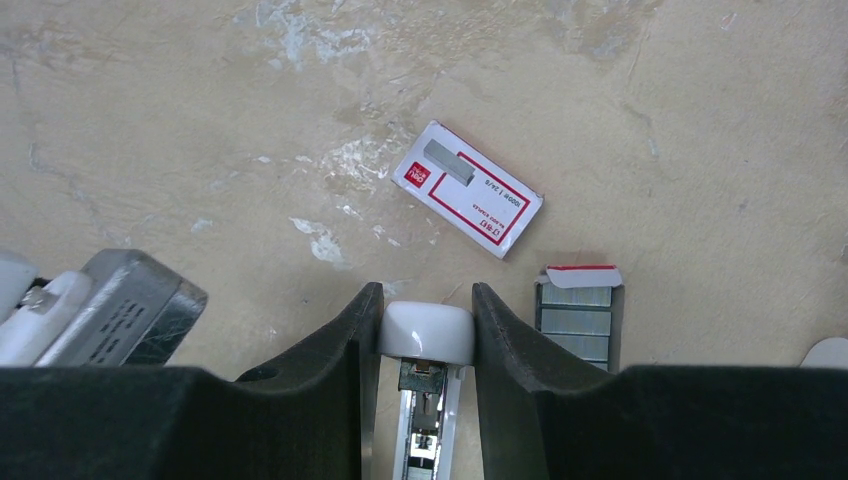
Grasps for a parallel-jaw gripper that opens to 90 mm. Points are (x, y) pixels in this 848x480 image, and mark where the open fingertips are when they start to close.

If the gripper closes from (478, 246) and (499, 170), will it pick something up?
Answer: No

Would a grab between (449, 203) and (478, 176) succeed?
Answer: No

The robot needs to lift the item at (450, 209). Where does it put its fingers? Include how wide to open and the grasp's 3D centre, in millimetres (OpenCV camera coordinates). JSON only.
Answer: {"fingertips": [[433, 238], [500, 144]], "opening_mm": 59, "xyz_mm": [18, -29, 225]}

